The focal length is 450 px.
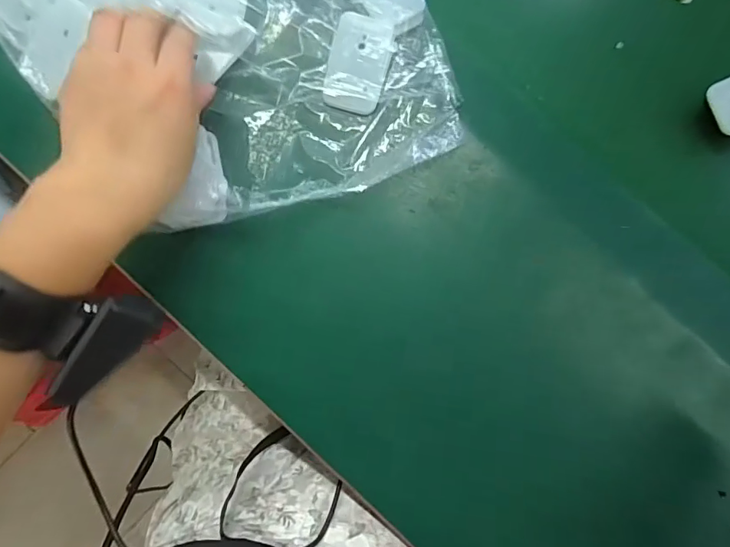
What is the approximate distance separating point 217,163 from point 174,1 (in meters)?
0.115

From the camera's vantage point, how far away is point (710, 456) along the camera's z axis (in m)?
0.300

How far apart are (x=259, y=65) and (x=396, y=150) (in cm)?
11.9

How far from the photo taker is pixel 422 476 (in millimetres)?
399

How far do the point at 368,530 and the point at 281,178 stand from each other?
0.869 ft

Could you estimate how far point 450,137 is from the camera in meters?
0.331

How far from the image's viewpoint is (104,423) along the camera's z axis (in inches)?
42.86

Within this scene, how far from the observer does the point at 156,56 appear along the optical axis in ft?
0.918

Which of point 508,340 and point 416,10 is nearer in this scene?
point 416,10

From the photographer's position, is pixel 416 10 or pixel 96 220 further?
pixel 416 10

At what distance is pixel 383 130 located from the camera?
335 mm

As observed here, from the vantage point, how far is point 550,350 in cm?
35.2

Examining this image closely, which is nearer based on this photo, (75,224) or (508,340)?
(75,224)

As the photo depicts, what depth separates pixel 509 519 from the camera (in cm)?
34.2

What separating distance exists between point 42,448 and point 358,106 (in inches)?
41.79

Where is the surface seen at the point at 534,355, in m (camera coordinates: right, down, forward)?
(0.141, 0.068, 0.360)

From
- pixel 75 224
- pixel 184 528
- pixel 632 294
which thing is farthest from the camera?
pixel 184 528

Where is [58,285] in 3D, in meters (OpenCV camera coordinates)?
(-0.158, 0.006, 0.251)

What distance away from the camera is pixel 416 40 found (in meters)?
0.331

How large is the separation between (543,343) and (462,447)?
0.116m

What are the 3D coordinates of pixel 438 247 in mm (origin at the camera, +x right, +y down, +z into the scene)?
(62, -21, 367)

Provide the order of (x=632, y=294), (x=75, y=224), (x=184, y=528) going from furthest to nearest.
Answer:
(x=184, y=528), (x=632, y=294), (x=75, y=224)

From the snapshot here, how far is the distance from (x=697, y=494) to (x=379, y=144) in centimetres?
34.3
